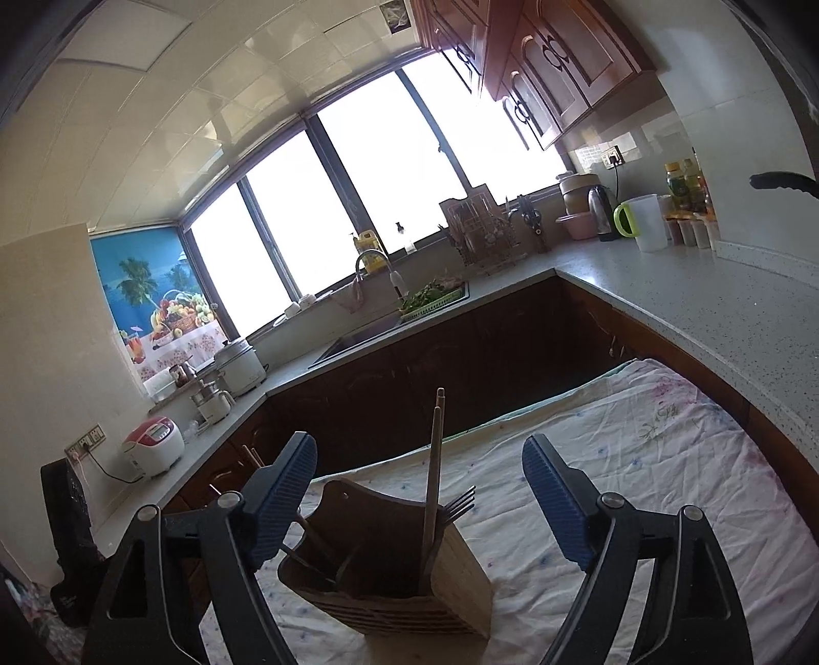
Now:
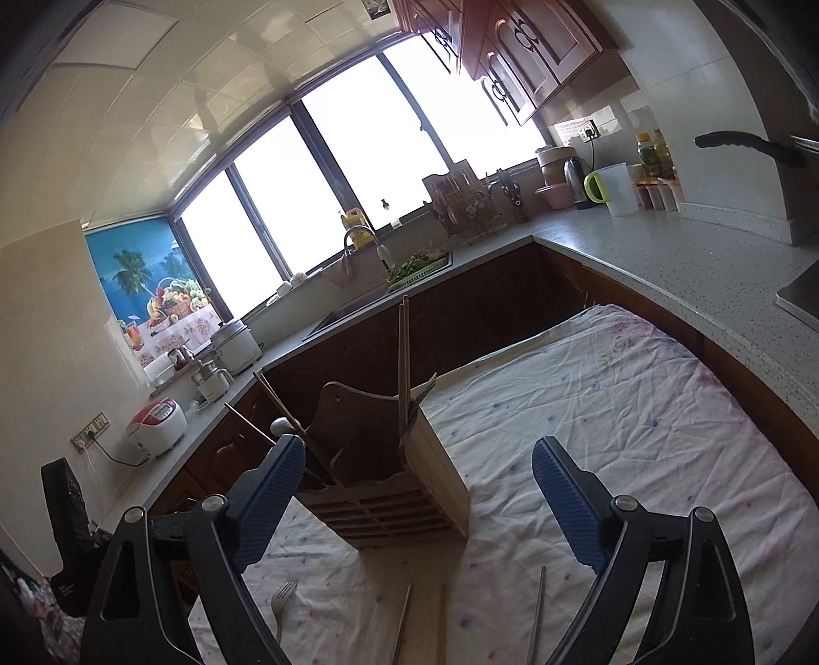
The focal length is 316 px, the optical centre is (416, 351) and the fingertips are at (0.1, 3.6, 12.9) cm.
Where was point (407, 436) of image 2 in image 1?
[433, 560]
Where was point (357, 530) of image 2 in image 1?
[364, 624]
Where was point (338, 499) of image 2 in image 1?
[346, 605]
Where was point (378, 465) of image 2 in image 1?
[394, 579]
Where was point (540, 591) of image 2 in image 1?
out of view
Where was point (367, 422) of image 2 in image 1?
[382, 526]
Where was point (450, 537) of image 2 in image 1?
[469, 637]
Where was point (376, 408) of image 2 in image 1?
[393, 511]
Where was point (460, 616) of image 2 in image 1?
out of view
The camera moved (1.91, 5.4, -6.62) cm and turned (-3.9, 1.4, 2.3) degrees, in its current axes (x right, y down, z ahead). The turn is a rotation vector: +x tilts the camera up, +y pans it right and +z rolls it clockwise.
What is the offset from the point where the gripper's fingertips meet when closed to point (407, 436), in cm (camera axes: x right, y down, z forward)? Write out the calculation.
Match in image 1: (433, 560)
Lens distortion: too large to triangulate
Estimated depth ≈ 24.3 cm
Right of the camera ≈ -0.7 cm
Down from the camera ≈ 6.7 cm
Offset = (right, down, depth) − fingertips = (-0.7, 6.7, 24.3) − (0.1, 3.6, 12.9) = (-0.8, 3.1, 11.4) cm
Is that point where the fingertips would close? no
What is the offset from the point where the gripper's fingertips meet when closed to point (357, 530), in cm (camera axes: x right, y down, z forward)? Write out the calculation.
Match in image 1: (364, 624)
Lens distortion: too large to triangulate
Estimated depth ≈ 29.2 cm
Right of the camera ≈ -6.3 cm
Down from the camera ≈ 19.0 cm
Offset = (right, down, depth) − fingertips = (-6.3, 19.0, 29.2) − (0.1, 3.6, 12.9) = (-6.4, 15.4, 16.3) cm
Is that point where the fingertips would close? no
